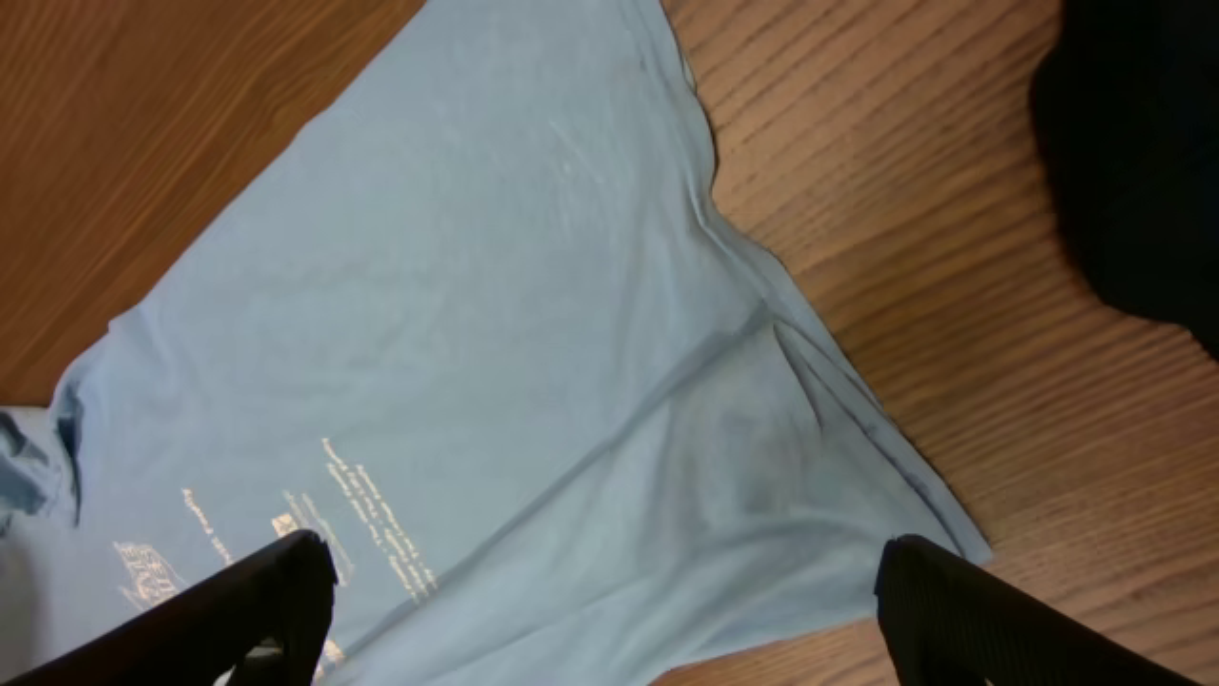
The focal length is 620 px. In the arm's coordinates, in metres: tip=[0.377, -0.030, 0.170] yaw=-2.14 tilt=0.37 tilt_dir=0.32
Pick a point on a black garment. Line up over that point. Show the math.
Black garment: pixel (1128, 75)
Going straight down, the gripper lands at: (727, 344)
Offset right in the image ≈ 0.114 m
Offset up in the image ≈ 0.093 m
Image right, in the arm's axes = (cos(yaw), sin(yaw)) = (cos(-2.14), sin(-2.14)) = (-0.539, -0.842)
Image up, in the arm's axes = (-sin(yaw), cos(yaw)) = (0.842, -0.539)
Move = offset right · image right + offset up · image up = 0.114 · (-0.539, -0.842) + 0.093 · (0.842, -0.539) = (0.017, -0.146) m
Goal = tip + move = (0.377, -0.030) + (0.017, -0.146) = (0.394, -0.176) m
Length of the move = √(0.017² + (-0.146)²) = 0.147 m
Lined up before the move (within 0.02 m)? 0.147 ≥ 0.02, so no
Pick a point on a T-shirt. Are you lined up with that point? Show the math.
T-shirt: pixel (471, 363)
Going straight down, the gripper lands at: (727, 344)
Offset right in the image ≈ -0.123 m
Offset up in the image ≈ -0.018 m
Image right, in the arm's axes = (cos(yaw), sin(yaw)) = (cos(-2.14), sin(-2.14)) = (-0.539, -0.842)
Image up, in the arm's axes = (-sin(yaw), cos(yaw)) = (0.842, -0.539)
Move = offset right · image right + offset up · image up = -0.123 · (-0.539, -0.842) + (-0.018) · (0.842, -0.539) = (0.051, 0.113) m
Goal = tip + move = (0.377, -0.030) + (0.051, 0.113) = (0.428, 0.083) m
Length of the move = √(0.051² + 0.113²) = 0.124 m
Lined up (within 0.02 m)? 0.124 ≥ 0.02, so no
